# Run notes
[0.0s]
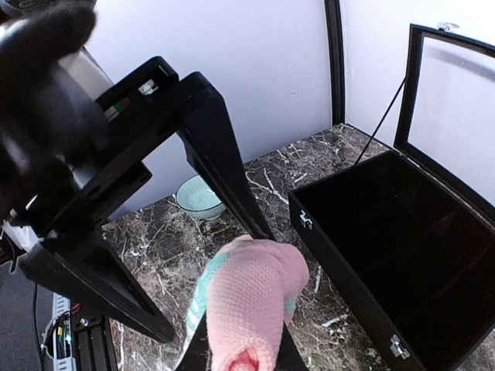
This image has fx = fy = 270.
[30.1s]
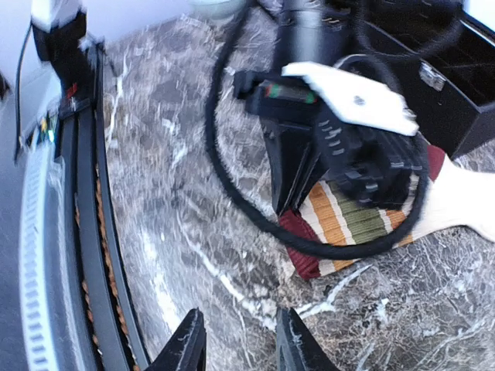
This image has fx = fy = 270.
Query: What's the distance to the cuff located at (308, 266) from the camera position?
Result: From the lens, the cuff located at (308, 266) is about 6.9 inches away.
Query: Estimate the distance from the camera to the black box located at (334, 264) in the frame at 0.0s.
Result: The image puts the black box located at (334, 264) in the frame at 0.0s at a depth of 13.3 inches.
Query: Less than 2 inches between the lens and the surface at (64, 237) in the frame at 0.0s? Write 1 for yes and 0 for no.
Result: 0
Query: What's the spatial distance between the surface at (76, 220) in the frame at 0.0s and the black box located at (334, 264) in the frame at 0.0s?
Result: The distance from the surface at (76, 220) in the frame at 0.0s to the black box located at (334, 264) in the frame at 0.0s is 12.6 inches.
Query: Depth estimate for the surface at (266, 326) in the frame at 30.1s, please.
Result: Along the camera's viewing axis, the surface at (266, 326) in the frame at 30.1s is 6.6 inches out.
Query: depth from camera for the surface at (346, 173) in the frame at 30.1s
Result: Looking through the camera, the surface at (346, 173) in the frame at 30.1s is about 3.4 inches away.
